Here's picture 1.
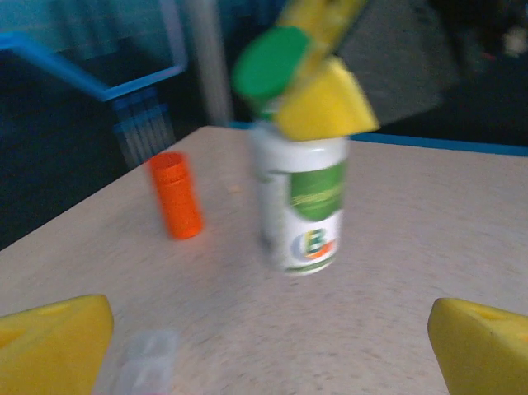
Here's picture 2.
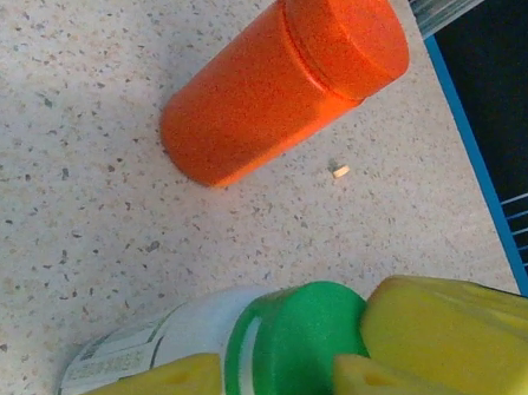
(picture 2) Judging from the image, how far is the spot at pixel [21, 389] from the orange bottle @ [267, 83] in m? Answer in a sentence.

Taking depth into account, the spot at pixel [21, 389] and the orange bottle @ [267, 83] are 0.14 metres apart.

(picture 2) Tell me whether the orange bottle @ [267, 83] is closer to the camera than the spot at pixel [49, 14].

yes

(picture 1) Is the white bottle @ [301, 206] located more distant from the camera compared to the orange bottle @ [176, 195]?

no

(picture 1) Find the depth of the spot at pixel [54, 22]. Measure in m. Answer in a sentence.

Relative to the camera, the spot at pixel [54, 22] sits at a depth of 0.47 metres.

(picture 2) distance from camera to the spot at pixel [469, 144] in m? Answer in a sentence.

The depth of the spot at pixel [469, 144] is 0.54 metres.

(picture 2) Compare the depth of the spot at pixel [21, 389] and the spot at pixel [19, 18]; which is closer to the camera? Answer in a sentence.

Of the spot at pixel [19, 18] and the spot at pixel [21, 389], the one nearer the lens is the spot at pixel [21, 389].

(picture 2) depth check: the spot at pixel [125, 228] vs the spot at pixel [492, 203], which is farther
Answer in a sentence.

As for the spot at pixel [125, 228] and the spot at pixel [492, 203], the farther away is the spot at pixel [492, 203].

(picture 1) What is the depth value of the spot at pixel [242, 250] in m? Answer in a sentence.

Seen from the camera, the spot at pixel [242, 250] lies at a depth of 0.40 metres.

